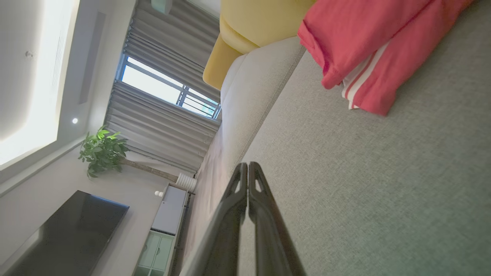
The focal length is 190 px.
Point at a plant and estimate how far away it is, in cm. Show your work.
Position in the image: (101, 151)
Endpoints: (93, 177), (110, 132)
Span in pixels = √((110 - 93)² + (177 - 132)²) = 48 px
Physical span ≈ 77.1 cm
Distance from the camera = focal length × physical span / span in pixels = 190 × 77.1 / 48 = 305.2 cm
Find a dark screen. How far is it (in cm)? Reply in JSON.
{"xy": [65, 234], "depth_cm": 200.1}
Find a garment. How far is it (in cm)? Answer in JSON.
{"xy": [368, 42], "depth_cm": 15.6}
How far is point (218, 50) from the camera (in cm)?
245.1
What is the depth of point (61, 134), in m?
2.940
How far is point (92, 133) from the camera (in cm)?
358.3
